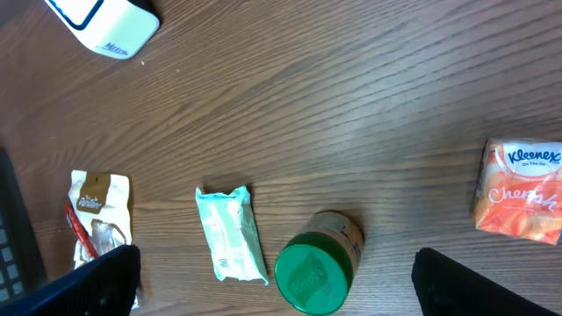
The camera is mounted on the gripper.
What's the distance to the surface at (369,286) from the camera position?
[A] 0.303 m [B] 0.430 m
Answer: A
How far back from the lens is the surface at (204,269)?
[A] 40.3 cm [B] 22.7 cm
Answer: A
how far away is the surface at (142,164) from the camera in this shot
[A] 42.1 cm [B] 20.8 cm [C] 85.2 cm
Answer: A
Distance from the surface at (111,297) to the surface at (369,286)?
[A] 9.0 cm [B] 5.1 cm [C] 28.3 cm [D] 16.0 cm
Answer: C
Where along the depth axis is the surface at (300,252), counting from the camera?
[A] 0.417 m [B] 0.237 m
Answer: B
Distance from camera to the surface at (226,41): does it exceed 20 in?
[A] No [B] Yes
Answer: A
